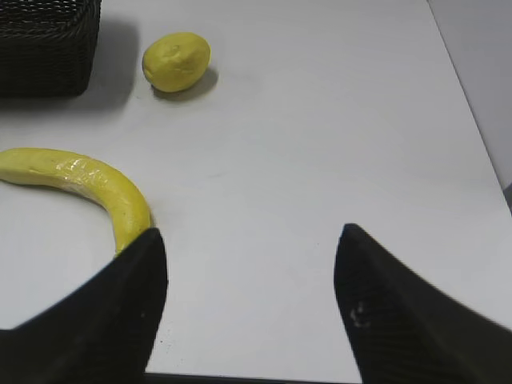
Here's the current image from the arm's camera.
the lemon seen at [177, 61] span across = 0.08 m
viewer distance to the lemon seen at [177, 61] = 0.47 m
Distance (the lemon seen at [177, 61], the banana seen at [84, 188]) = 0.19 m
the banana seen at [84, 188] depth (from camera) = 0.38 m
